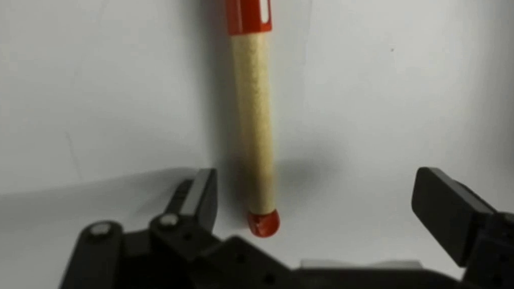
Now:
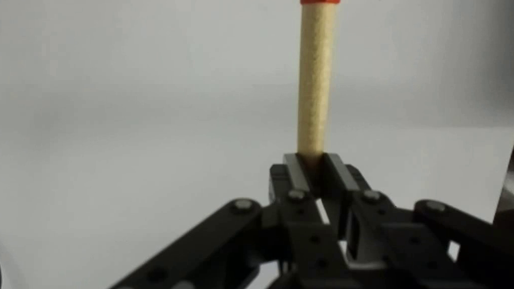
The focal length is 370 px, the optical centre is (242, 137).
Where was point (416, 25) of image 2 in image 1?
[442, 84]
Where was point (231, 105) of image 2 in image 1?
hidden
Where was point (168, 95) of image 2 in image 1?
[32, 238]
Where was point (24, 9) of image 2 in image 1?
out of view
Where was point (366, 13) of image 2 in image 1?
[374, 69]
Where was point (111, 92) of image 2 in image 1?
out of view
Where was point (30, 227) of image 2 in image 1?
out of view
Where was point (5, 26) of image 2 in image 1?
out of view
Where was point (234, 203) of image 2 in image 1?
on the gripper
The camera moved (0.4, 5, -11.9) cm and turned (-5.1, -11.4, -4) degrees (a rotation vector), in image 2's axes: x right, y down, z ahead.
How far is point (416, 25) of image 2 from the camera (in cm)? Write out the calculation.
Same point in image 1: (442, 84)
Lens distortion: small
Corrected for the turn = (442, 84) rotated by (5.1, 11.4, 4) degrees = (560, 59)
Disparity in x = 560 - 416 = 144 px
Pixels from centre = 560 - 242 = 318 px
Depth = (focal length × move right - pixels from centre × move ahead) / disparity = (370 × 0.4 - 318 × (-11.9)) / 144 = (148 - (-3784.2)) / 144 = 3932.2 / 144 = 27.3 cm
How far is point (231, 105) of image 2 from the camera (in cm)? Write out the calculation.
Same point in image 1: hidden, so can't triangulate
Depth by eye ≈ 27.7 cm
